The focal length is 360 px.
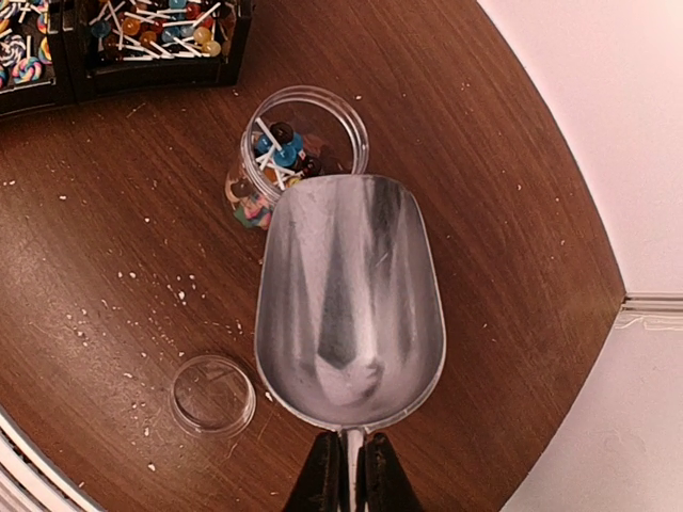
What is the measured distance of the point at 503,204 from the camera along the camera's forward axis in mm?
387

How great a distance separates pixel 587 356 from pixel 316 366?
0.537 metres

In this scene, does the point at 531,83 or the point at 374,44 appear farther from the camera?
the point at 531,83

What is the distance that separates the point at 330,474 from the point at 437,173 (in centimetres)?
32.0

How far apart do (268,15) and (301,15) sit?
3.3 cm

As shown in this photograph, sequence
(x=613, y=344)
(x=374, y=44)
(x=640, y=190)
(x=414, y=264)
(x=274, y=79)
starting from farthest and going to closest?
(x=613, y=344) > (x=640, y=190) > (x=374, y=44) > (x=274, y=79) > (x=414, y=264)

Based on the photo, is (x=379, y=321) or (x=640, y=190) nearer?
(x=379, y=321)

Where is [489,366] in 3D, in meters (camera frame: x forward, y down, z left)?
(0.366, 0.124, -0.157)

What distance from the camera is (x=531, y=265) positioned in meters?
0.404

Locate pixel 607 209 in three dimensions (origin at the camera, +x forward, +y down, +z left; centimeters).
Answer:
(48.9, -7.3, -43.1)

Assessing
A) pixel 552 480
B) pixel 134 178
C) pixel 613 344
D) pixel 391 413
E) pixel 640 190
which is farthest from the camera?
pixel 613 344

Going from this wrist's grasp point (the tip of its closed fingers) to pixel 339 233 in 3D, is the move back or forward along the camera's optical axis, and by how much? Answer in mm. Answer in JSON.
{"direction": "forward", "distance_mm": 32}

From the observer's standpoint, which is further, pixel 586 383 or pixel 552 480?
pixel 586 383

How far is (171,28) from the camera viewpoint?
204 mm

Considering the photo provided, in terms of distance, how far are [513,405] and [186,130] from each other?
0.452 metres

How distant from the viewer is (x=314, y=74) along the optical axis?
300mm

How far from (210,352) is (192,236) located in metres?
0.088

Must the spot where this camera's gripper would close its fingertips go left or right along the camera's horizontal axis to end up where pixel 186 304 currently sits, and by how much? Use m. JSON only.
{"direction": "left", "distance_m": 0.120}

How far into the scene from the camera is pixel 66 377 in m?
0.204

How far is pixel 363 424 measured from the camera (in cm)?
8.6

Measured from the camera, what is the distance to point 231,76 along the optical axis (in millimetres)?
237

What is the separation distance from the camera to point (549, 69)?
1.397ft

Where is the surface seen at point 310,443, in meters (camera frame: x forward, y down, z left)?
(0.280, 0.162, 0.032)

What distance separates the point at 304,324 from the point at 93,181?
0.731 ft

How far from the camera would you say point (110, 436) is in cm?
21.3

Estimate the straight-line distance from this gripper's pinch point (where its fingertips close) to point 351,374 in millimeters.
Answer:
21

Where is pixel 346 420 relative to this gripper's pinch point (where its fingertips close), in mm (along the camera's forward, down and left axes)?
(-4, -11, 2)
